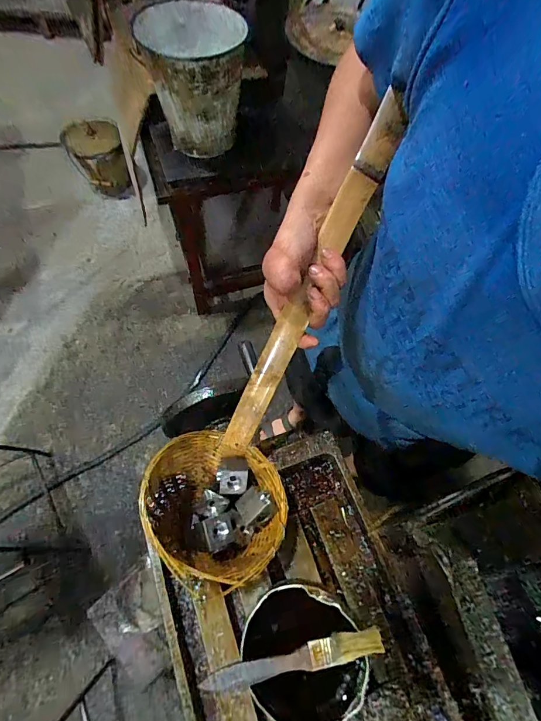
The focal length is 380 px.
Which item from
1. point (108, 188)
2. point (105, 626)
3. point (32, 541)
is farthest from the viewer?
point (108, 188)

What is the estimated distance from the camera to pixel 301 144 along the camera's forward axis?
1.178m

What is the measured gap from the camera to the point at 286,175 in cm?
120.7

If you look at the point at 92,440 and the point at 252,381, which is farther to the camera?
the point at 92,440

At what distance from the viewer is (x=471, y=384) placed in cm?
32.2

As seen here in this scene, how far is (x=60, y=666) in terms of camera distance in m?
1.060

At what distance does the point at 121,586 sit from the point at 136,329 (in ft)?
2.765

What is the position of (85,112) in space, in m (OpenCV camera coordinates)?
(-0.713, -0.958, 1.479)

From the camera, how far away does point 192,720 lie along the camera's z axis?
0.340m

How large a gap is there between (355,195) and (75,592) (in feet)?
4.308

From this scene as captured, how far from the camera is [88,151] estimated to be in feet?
5.411

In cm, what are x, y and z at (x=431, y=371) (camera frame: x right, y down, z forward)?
(14.9, 1.0, 34.7)

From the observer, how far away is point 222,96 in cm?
88.7

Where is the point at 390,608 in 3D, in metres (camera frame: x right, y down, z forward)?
(0.125, 0.259, 0.390)

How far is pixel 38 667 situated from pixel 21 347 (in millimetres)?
1011

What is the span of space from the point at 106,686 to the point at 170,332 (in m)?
1.086

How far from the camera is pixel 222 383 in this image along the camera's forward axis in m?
1.378

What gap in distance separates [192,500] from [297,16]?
1.160 m

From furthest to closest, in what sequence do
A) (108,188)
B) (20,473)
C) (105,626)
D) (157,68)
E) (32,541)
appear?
(108,188) > (20,473) > (32,541) > (105,626) > (157,68)

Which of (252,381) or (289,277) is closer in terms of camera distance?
(289,277)

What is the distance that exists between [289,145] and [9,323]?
126.3 cm

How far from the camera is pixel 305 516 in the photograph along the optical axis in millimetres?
448

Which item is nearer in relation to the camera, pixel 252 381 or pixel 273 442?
pixel 252 381
